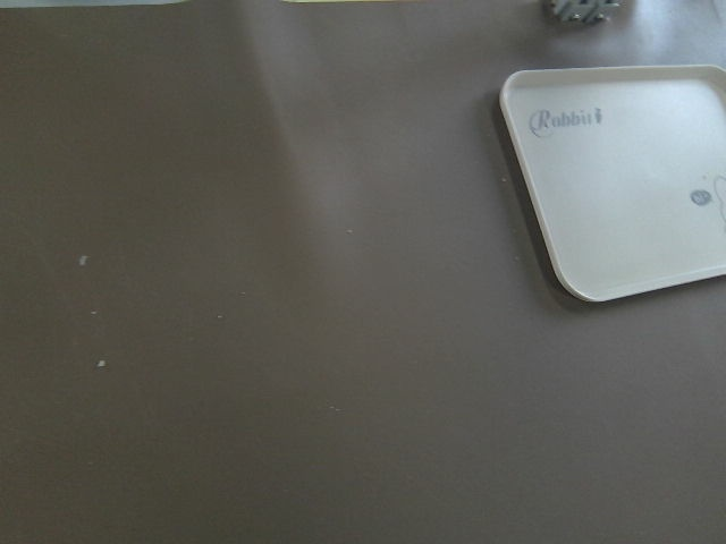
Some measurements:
What depth would a depth sensor at the camera report for pixel (415, 418)? -> Somewhere near 39 centimeters.
What depth would a depth sensor at the camera report for pixel (176, 217)? -> Somewhere near 38 centimeters.
What depth would a depth sensor at the camera report for pixel (402, 210)? -> Somewhere near 43 centimeters.
What depth would a depth sensor at the camera report for pixel (328, 139)? -> Somewhere near 43 centimeters.
